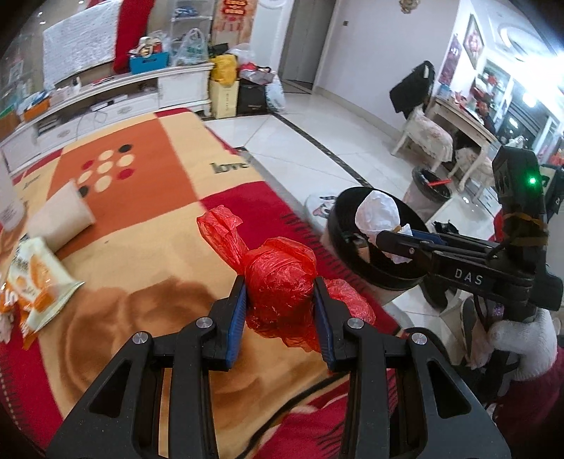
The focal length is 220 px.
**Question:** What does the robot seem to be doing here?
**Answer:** It seems to be clearing rubbish off the table and putting it into a black bin.

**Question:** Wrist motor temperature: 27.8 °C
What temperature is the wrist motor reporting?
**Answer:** The wrist motor is reporting 27.8 °C.

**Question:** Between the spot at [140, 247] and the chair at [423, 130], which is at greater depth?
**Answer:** chair

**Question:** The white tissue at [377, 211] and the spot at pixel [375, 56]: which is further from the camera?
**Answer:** spot at pixel [375, 56]

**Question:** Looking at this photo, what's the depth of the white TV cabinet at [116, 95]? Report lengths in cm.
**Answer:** 108.3

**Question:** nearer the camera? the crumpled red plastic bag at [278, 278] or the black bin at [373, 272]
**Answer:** crumpled red plastic bag

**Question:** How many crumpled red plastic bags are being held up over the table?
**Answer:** Just one

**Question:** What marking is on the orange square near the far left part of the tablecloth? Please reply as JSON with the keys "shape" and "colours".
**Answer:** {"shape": "round dots", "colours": ["red", "cream"]}

